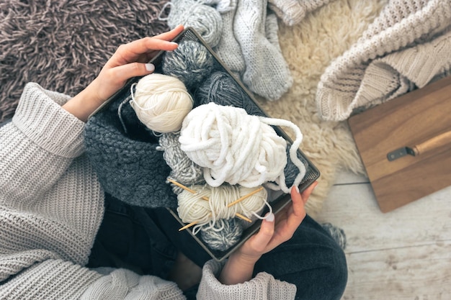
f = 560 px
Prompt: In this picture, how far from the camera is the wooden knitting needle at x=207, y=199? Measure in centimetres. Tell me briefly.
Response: The distance from the camera to the wooden knitting needle at x=207, y=199 is 87.3 cm.

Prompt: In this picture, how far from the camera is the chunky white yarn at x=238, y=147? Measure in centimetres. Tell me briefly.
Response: The distance from the camera to the chunky white yarn at x=238, y=147 is 83.0 cm.

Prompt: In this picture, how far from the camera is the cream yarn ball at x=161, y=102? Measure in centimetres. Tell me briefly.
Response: The distance from the camera to the cream yarn ball at x=161, y=102 is 83.7 cm.

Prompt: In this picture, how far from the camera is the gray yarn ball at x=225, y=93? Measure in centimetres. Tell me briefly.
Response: The distance from the camera to the gray yarn ball at x=225, y=93 is 87.8 cm.

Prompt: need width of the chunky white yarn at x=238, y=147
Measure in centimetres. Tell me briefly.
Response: The width across the chunky white yarn at x=238, y=147 works out to 11.4 cm.

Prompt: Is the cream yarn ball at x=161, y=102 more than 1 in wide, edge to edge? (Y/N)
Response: Y.

